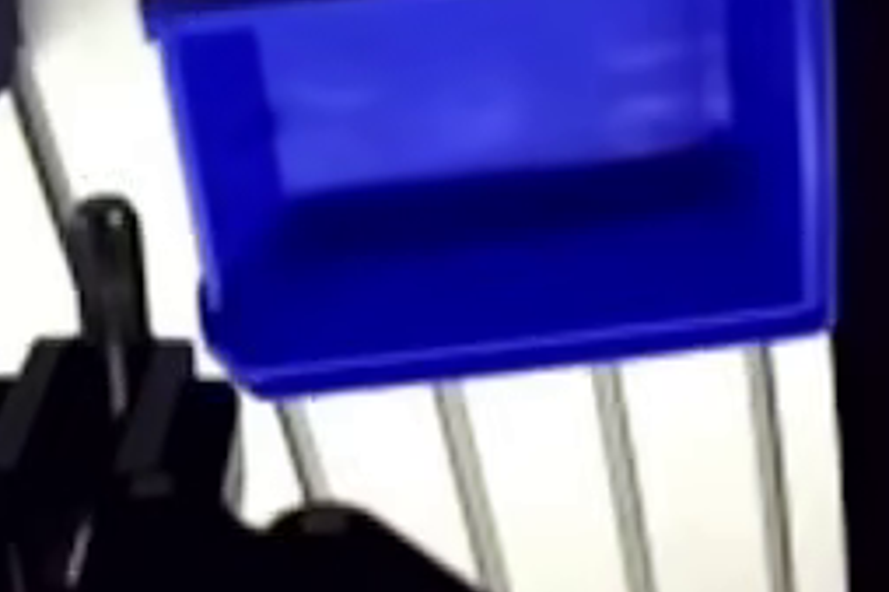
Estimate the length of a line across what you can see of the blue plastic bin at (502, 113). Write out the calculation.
Real span ≈ 16.9 cm
Edges: (190, 189), (829, 112)
Apparent span = √((829 - 190)² + (189 - 112)²) = 644 px
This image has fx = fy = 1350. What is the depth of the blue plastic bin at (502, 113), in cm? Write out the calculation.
Depth = focal length · real span / apparent span = 1350 · 16.9 / 644 = 35.4 cm
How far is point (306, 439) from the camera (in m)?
0.435
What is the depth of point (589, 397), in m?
0.422
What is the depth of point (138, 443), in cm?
14.6
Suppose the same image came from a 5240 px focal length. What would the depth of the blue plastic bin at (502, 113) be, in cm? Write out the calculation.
Depth = focal length · real span / apparent span = 5240 · 16.9 / 644 = 137.5 cm
